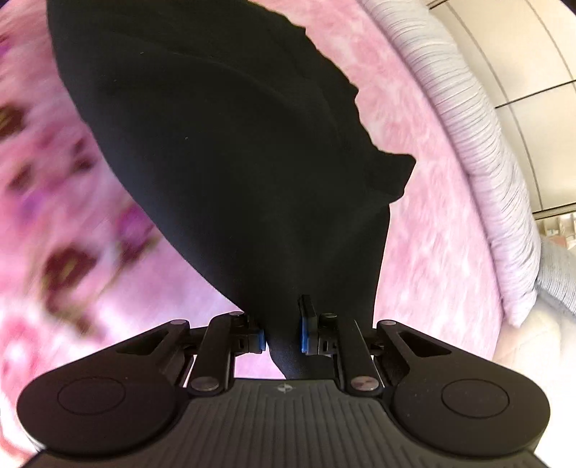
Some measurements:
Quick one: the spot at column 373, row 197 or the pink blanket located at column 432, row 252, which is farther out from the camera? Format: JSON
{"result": "pink blanket located at column 432, row 252"}
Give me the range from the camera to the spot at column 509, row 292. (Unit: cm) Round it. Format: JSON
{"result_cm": 64}
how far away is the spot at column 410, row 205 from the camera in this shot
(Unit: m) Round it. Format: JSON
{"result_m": 0.38}
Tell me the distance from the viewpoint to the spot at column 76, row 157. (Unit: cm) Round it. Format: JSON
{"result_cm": 14}
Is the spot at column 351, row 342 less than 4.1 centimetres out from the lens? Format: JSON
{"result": false}
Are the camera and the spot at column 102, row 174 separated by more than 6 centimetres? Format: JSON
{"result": true}
